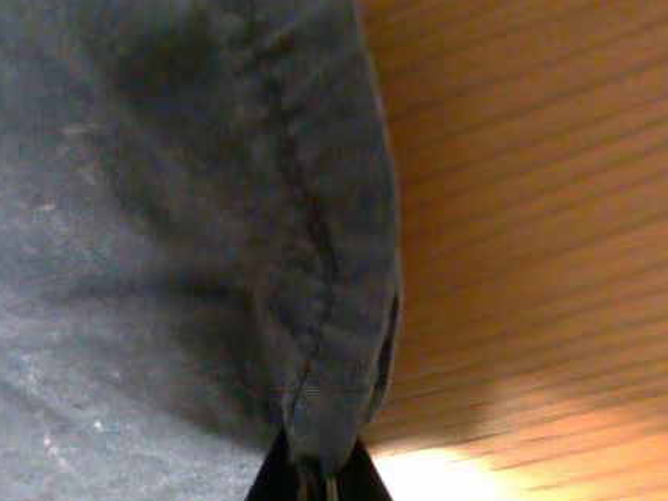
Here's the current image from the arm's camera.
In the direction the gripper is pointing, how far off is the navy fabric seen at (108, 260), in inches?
0.4 inches
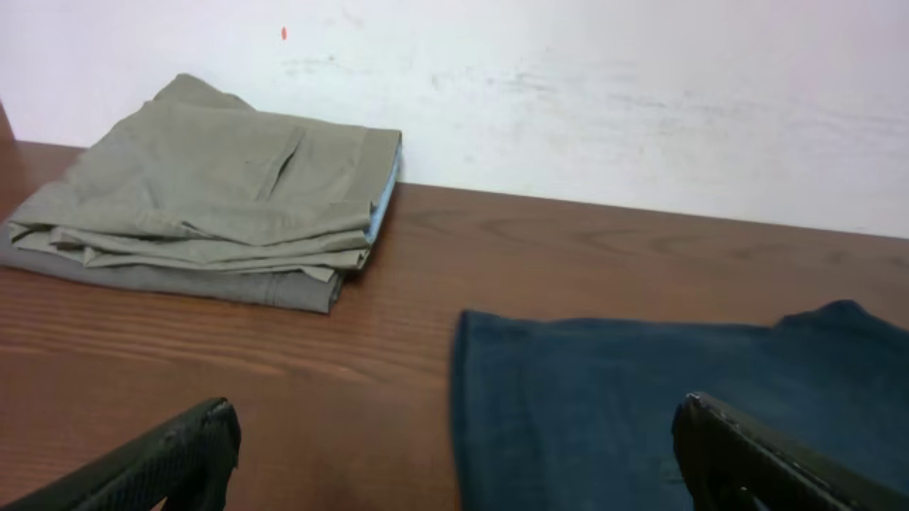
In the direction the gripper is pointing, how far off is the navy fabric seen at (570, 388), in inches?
7.3 inches
